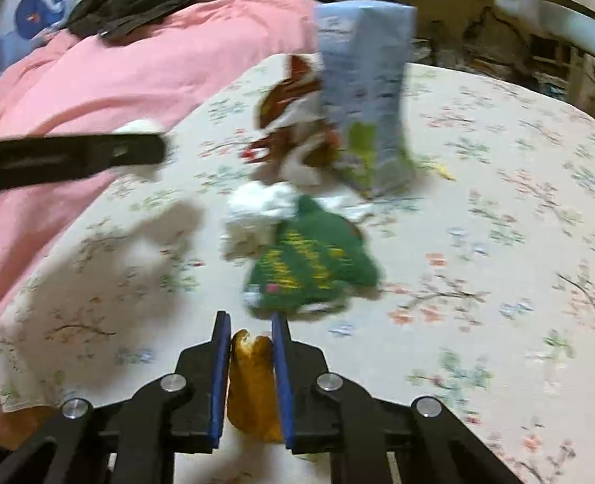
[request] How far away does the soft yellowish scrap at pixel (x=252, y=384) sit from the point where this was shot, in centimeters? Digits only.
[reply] 10.2
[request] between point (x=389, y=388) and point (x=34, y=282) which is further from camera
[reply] point (x=34, y=282)
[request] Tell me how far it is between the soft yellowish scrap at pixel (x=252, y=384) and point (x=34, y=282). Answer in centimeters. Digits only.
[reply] 21.2
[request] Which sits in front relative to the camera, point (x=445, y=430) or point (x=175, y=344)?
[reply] point (x=445, y=430)
